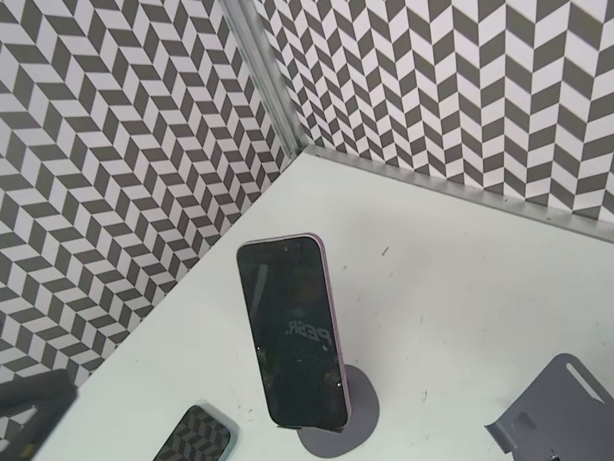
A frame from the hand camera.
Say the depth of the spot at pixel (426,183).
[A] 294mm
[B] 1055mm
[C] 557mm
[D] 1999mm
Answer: [C] 557mm
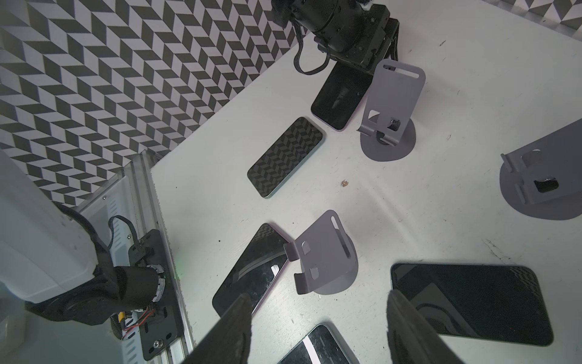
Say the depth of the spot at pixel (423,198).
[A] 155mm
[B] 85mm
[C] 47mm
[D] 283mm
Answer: [D] 283mm
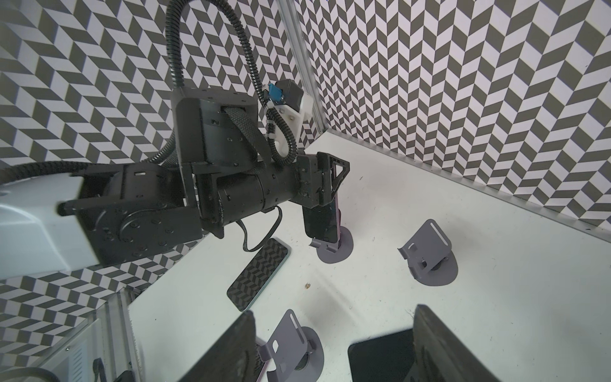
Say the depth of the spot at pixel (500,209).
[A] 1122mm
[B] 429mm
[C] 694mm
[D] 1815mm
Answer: [B] 429mm
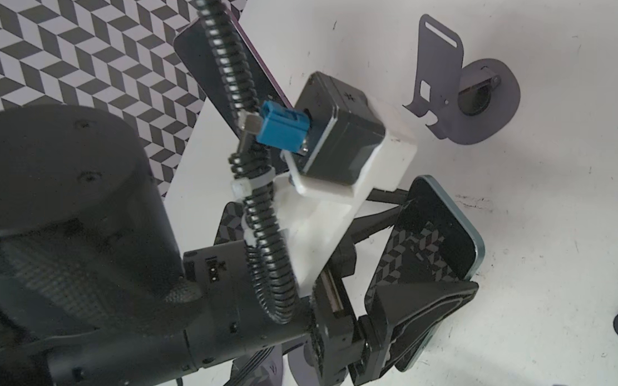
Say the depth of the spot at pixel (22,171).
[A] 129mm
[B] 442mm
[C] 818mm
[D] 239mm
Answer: [A] 129mm
